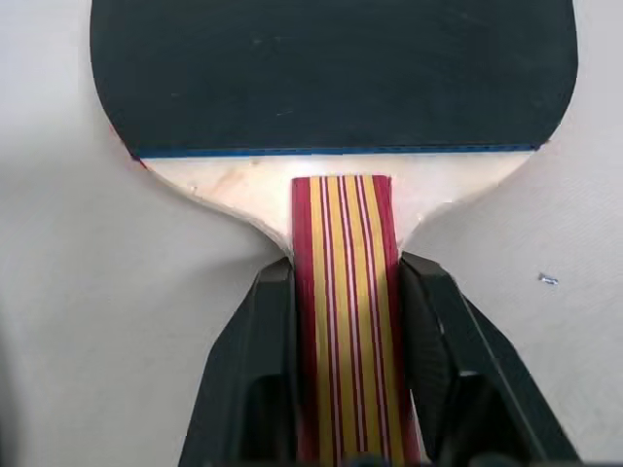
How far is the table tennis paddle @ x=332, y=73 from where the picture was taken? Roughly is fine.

~11 cm

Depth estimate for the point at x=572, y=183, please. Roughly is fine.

~12 cm

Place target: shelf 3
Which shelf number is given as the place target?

The place target is shelf 3.

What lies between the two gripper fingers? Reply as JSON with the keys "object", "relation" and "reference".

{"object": "striped handle", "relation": "between", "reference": "gripper fingers"}

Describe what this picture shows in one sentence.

A black gripper holds a table tennis paddle by its red and yellow striped handle above a plain light grey surface.

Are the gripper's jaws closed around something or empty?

The jaws are closed around a striped handle.

